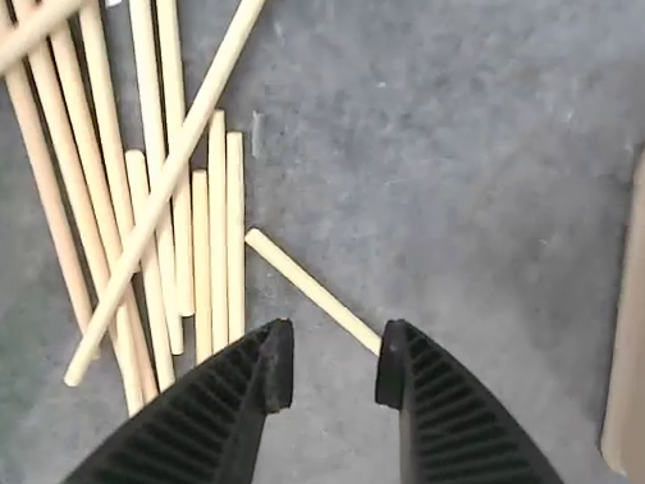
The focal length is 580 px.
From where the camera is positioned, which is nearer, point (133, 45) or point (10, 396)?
point (133, 45)

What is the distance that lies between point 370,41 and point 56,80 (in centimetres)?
9.4

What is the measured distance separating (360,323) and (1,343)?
0.129m

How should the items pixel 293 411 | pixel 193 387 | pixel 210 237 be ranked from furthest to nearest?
1. pixel 293 411
2. pixel 210 237
3. pixel 193 387

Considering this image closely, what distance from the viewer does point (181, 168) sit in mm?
182

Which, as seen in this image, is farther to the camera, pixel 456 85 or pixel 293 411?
pixel 293 411

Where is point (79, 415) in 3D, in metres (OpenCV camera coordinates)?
(-0.092, 0.066, 0.222)

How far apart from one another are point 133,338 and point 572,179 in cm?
15.9

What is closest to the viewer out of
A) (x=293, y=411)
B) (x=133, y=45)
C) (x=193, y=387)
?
(x=193, y=387)

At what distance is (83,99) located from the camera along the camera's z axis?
0.175 m

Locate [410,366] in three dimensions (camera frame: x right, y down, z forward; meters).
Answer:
(0.017, 0.024, 0.111)

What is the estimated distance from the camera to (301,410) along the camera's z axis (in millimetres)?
225

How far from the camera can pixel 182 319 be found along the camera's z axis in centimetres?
20.7

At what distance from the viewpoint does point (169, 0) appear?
0.536 ft

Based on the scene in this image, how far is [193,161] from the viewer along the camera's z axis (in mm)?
185

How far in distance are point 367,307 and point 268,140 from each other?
7.0 centimetres

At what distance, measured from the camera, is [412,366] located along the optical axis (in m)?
0.111

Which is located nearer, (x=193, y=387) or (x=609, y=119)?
(x=193, y=387)

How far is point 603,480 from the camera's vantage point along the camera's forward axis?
245 millimetres

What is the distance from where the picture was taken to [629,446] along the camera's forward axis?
21.8 cm

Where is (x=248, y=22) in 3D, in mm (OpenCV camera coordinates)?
(-21, -63, 166)

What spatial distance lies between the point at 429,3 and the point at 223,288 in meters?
0.112

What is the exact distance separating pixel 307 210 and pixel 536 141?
77mm
